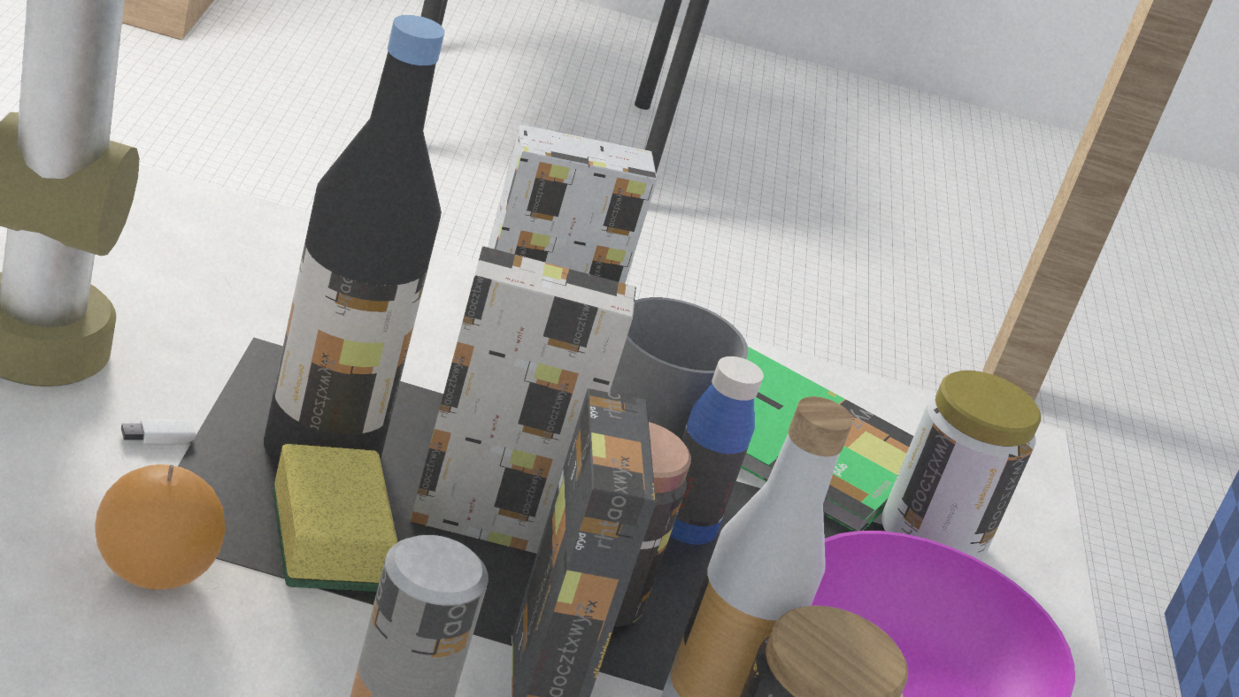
i need the depth for pixel (x=711, y=417)
I need it in metres. Round it.
Approx. 1.3 metres
How far is it from the sponge at (x=332, y=517) over to pixel (x=585, y=330) in metres? Round it.
Approx. 0.2 metres
depth from camera for the box at (x=518, y=395)
I need it in metres. Round it.
Approx. 1.2 metres
How far is the sponge at (x=332, y=517) from me, looking through this camera in metres? Round it.
Approx. 1.2 metres
Depth to the bottle at (x=717, y=448), please. I need it in metres. Round it.
Approx. 1.3 metres
